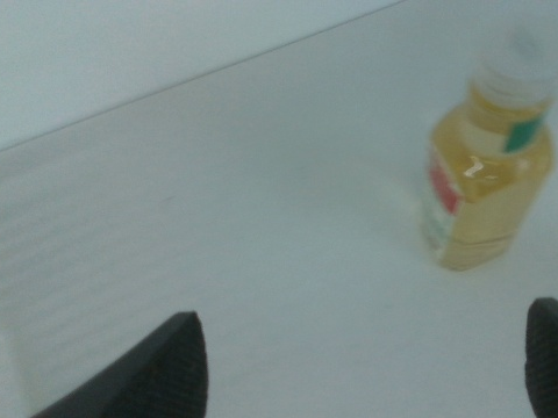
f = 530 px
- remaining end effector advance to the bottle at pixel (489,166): 17 centimeters
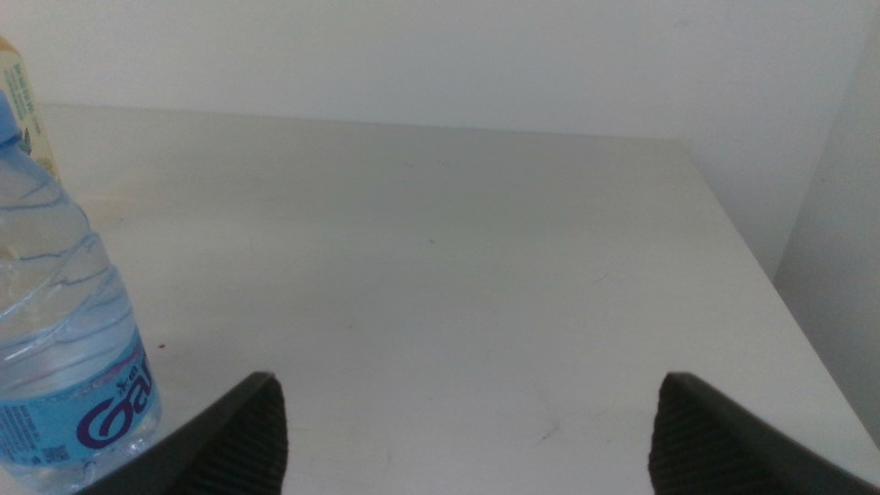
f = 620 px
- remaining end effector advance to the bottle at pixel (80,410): 10 centimeters
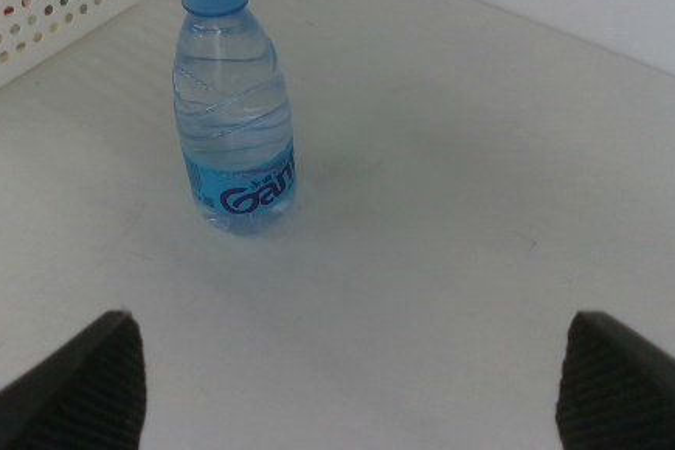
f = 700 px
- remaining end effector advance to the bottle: 24 centimeters
